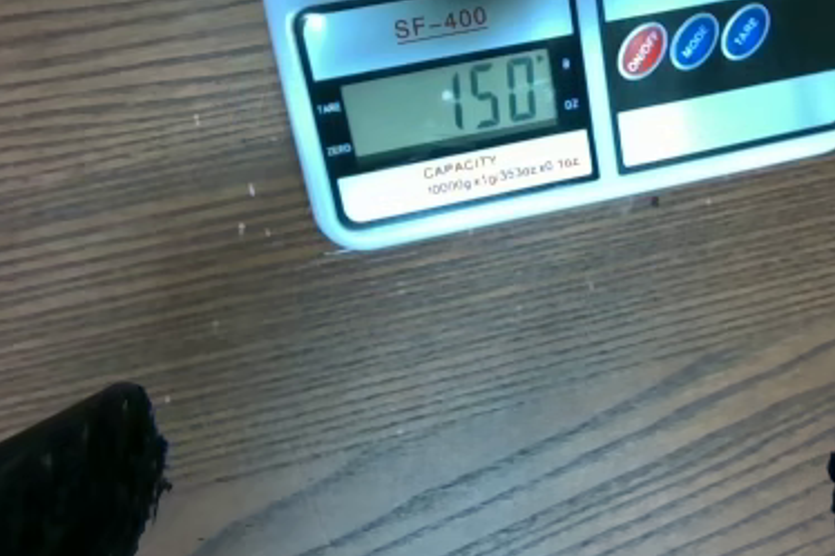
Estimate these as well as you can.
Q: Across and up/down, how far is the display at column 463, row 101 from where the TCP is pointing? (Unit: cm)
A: left 1.3 centimetres / up 0.7 centimetres
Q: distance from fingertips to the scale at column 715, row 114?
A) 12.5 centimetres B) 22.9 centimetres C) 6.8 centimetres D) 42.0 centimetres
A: A
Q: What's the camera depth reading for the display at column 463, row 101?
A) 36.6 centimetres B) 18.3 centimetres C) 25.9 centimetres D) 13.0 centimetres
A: B
